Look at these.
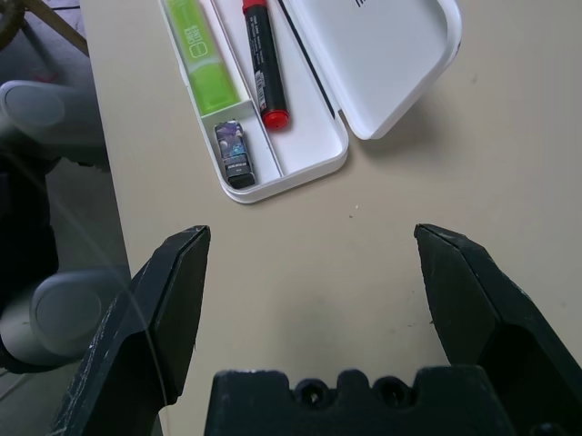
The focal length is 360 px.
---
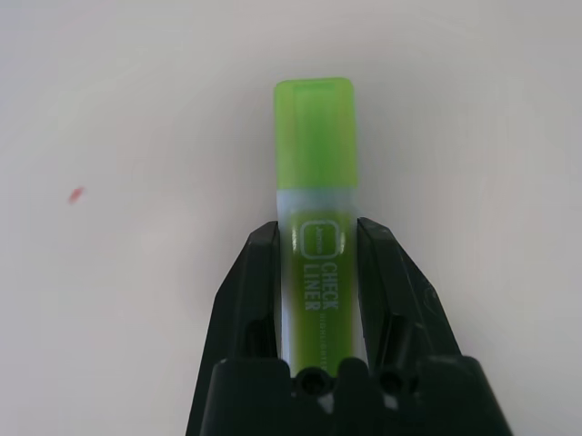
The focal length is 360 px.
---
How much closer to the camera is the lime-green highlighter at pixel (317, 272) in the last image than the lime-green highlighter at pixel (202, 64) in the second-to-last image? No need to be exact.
0.14 meters.
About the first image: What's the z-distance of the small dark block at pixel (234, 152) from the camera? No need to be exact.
0.23 meters.
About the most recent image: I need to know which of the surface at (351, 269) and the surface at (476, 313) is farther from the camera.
The surface at (476, 313).
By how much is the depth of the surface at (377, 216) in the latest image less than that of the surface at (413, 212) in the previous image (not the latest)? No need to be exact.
0.09 meters.
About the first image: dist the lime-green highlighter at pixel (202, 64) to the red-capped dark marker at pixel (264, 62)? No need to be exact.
0.04 meters.
